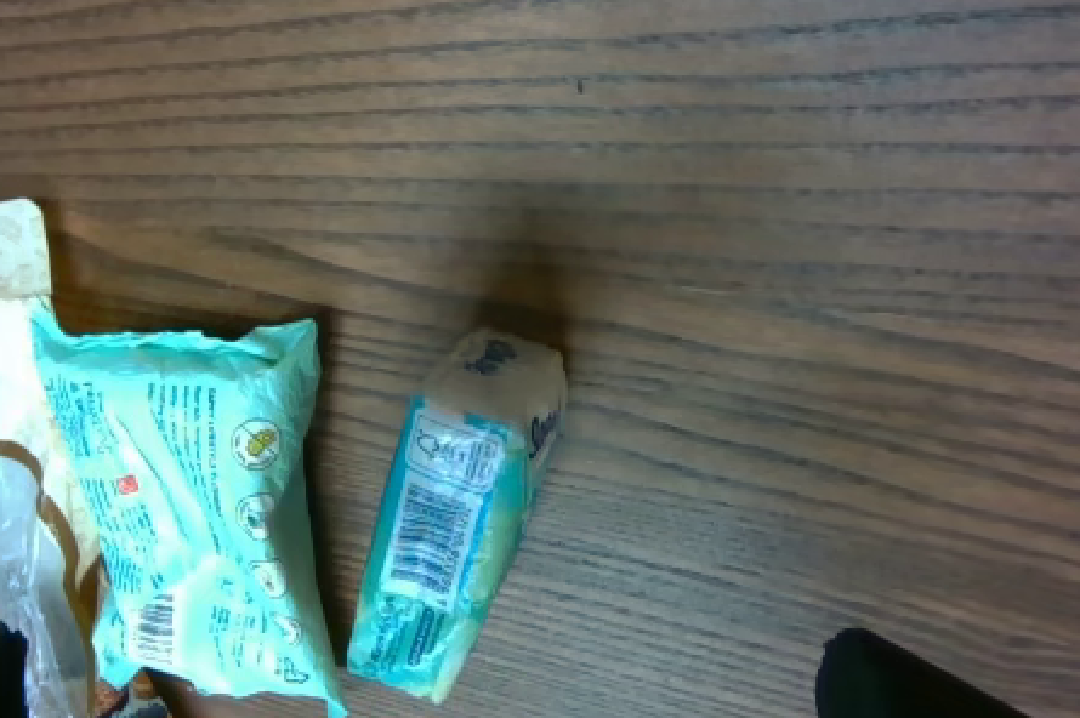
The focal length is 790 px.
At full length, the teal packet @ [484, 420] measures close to 83 mm.
